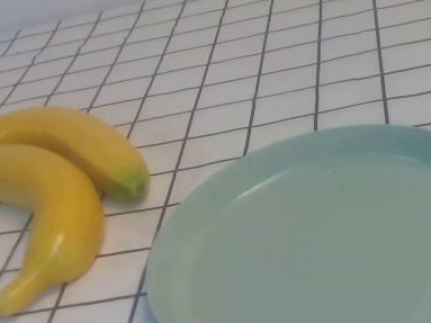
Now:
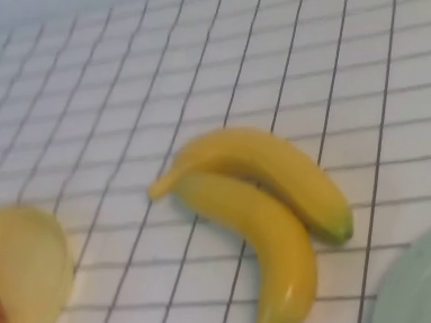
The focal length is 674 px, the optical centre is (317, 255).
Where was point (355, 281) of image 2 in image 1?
[146, 236]
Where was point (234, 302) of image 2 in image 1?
[8, 270]
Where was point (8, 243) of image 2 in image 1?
out of view
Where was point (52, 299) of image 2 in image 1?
out of view
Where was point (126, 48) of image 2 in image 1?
out of view
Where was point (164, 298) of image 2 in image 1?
out of view
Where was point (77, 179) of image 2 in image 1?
out of view
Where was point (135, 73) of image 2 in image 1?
out of view
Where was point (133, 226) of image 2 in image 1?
out of view
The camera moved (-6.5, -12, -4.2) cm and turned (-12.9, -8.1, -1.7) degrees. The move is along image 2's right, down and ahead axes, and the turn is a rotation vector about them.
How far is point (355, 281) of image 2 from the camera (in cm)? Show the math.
Same point in image 1: (146, 236)
Lens distortion: small
Without the rotation = (146, 236) rotated by (12.9, 8.1, 1.7) degrees = (244, 79)
Disparity in y = 79 − 281 = -202 px
Pixels from centre = 79 − 255 = -176 px
Depth = (focal length × move down − pixels from centre × move ahead) ÷ disparity = (674 × (-12) − (-176) × (-4.2)) ÷ (-202) = (-8088 − 739.2) ÷ (-202) = -8827.2 ÷ (-202) = 43.7 cm
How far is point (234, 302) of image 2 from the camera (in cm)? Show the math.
Same point in image 1: (8, 270)
Lens distortion: small
Without the rotation = (8, 270) rotated by (12.9, 8.1, 1.7) degrees = (114, 112)
Disparity in y = 112 − 302 = -190 px
Pixels from centre = 112 − 255 = -143 px
Depth = (focal length × move down − pixels from centre × move ahead) ÷ disparity = (674 × (-12) − (-143) × (-4.2)) ÷ (-190) = (-8088 − 600.6) ÷ (-190) = -8688.6 ÷ (-190) = 45.7 cm
